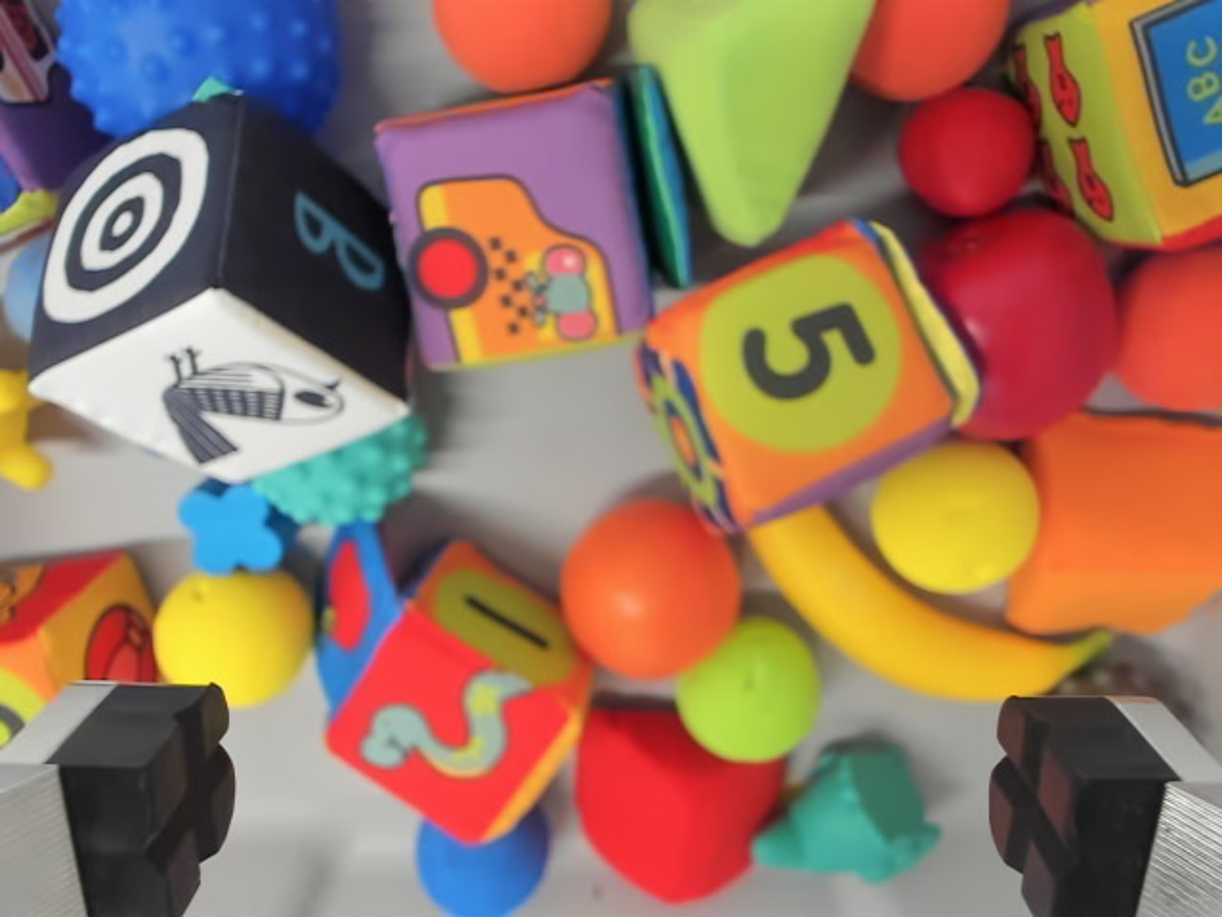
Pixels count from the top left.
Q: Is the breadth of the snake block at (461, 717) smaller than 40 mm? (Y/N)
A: N
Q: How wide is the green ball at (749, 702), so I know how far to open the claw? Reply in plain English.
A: From the image, the width of the green ball at (749, 702) is estimated at 59 mm.
